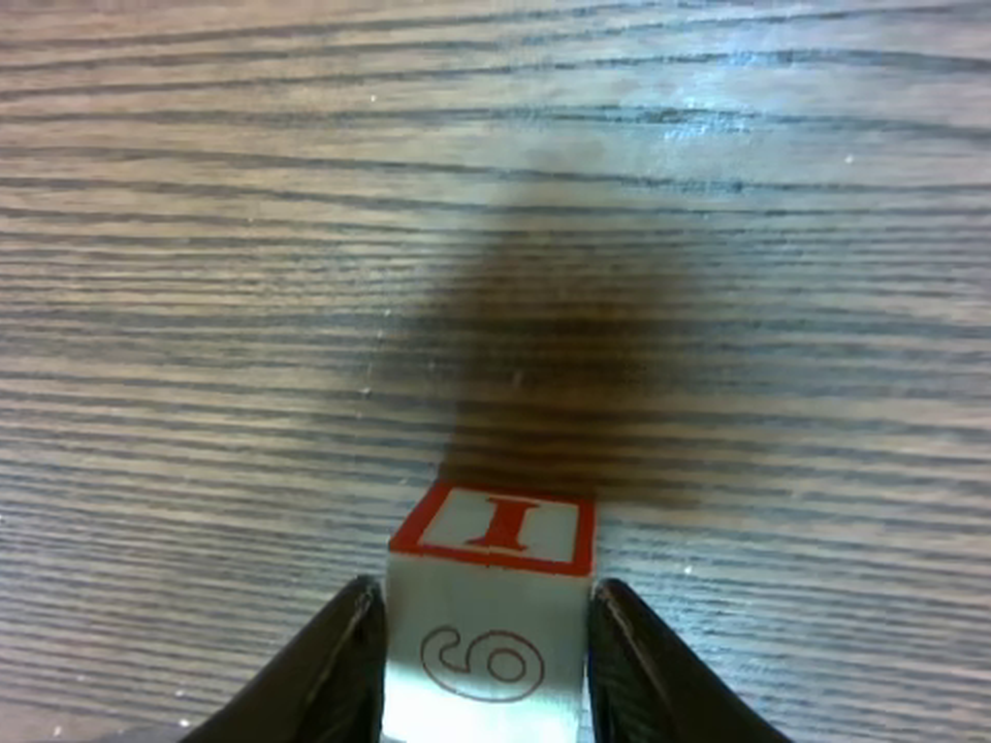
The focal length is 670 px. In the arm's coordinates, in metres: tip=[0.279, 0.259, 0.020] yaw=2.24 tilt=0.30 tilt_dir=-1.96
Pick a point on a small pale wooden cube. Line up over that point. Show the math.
Small pale wooden cube: at (494, 523)
Spot straight below the gripper: (482, 614)
Gap right in the image ~ 0.000 m
Gap up in the image ~ 0.009 m
Image right, in the arm's axes = (cos(yaw), sin(yaw)) = (cos(2.24), sin(2.24)) = (-0.620, 0.784)
Image up, in the arm's axes = (-sin(yaw), cos(yaw)) = (-0.784, -0.620)
Move = gap right * image right + gap up * image up = 0.000 * (-0.620, 0.784) + 0.009 * (-0.784, -0.620) = (-0.007, -0.006) m
New position = tip + move = (0.279, 0.259) + (-0.007, -0.006) = (0.272, 0.253) m
Length of the move = sqrt((-0.007)**2 + (-0.006)**2) = 0.009 m
Lined up before the move (within 0.02 m)? 0.009 < 0.02, so yes
